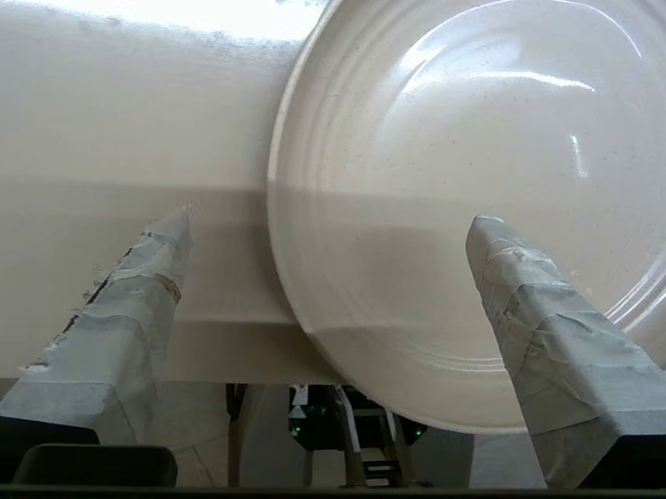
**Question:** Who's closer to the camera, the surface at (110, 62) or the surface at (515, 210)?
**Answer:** The surface at (110, 62) is closer.

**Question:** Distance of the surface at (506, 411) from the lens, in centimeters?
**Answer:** Estimated at 19.4 centimeters.

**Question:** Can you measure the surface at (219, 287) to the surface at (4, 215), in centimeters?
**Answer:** It's about 8.8 centimeters.

